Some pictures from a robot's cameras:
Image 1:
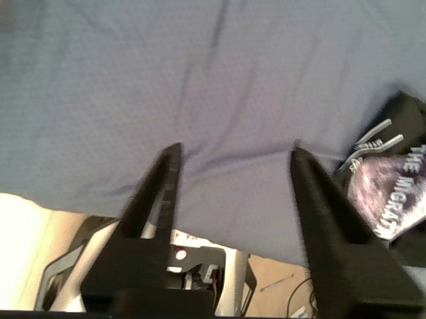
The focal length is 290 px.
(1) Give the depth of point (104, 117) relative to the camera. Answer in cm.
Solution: 28.2
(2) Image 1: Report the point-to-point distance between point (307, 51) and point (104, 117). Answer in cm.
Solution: 24.8
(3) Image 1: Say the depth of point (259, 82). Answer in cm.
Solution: 33.1
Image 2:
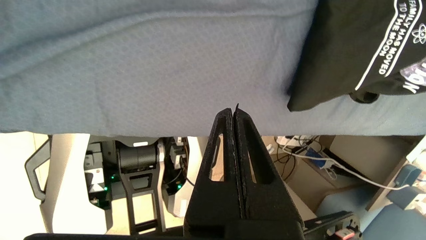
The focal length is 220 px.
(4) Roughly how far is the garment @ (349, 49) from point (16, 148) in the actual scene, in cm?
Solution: 73.3
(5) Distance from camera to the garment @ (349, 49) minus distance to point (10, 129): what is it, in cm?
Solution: 5.0
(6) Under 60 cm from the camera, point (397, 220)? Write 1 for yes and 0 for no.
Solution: 0
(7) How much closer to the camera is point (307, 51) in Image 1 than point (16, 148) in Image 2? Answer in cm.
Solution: 17.9
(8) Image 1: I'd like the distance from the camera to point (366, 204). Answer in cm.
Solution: 37.4
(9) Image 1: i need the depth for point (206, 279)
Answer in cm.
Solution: 83.1
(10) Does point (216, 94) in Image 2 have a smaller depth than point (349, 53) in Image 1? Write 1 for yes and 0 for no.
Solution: 1
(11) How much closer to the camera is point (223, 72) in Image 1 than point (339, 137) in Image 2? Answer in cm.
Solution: 98.2
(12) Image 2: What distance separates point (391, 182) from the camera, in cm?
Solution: 98.4
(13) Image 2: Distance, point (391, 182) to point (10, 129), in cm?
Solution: 131.2
